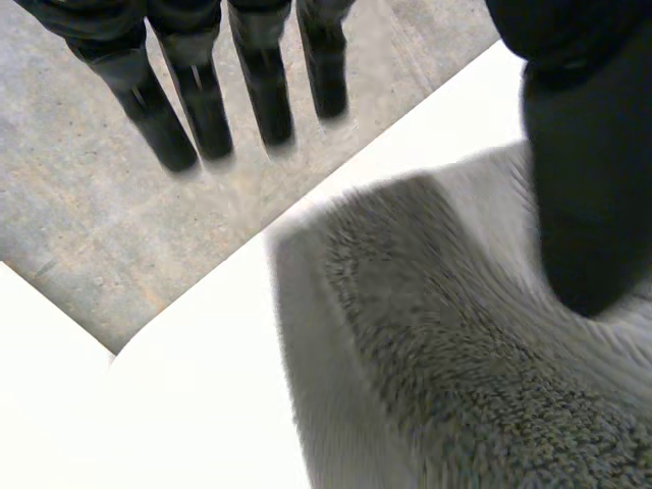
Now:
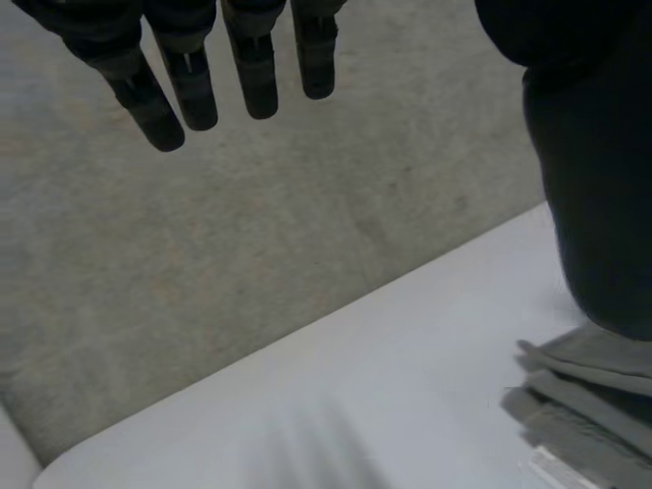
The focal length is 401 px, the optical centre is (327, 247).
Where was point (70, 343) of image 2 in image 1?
[98, 222]
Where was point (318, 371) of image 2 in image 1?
[393, 174]
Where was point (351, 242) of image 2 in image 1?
[392, 34]
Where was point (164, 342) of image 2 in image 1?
[201, 201]
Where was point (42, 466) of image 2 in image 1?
[115, 353]
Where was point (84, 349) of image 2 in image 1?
[114, 226]
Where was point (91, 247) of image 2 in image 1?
[79, 100]
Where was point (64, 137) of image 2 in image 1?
out of view
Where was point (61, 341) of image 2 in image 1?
[87, 222]
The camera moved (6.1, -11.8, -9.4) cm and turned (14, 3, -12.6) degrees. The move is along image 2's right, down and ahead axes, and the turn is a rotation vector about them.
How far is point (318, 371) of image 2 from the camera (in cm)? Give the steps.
Match in image 1: (393, 174)
Lens distortion: small
Corrected for the turn = (393, 174) rotated by (-14, -3, 12.6) degrees = (374, 286)
Parallax in y = 286 − 371 = -85 px
Pixels from centre = 286 − 247 = 39 px
Depth = (focal length × move down − pixels from centre × move ahead) ÷ parallax = (401 × (-11.8) − 39 × (-9.4)) ÷ (-85) = (-4731.8 − (-366.6)) ÷ (-85) = -4365.2 ÷ (-85) = 51.4 cm
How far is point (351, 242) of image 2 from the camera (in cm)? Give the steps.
Match in image 1: (392, 34)
Lens distortion: small
Corrected for the turn = (392, 34) rotated by (-14, -3, 12.6) degrees = (397, 162)
Parallax in y = 162 − 242 = -80 px
Pixels from centre = 162 − 247 = -85 px
Depth = (focal length × move down − pixels from centre × move ahead) ÷ parallax = (401 × (-11.8) − (-85) × (-9.4)) ÷ (-80) = (-4731.8 − 799) ÷ (-80) = -5530.8 ÷ (-80) = 69.1 cm
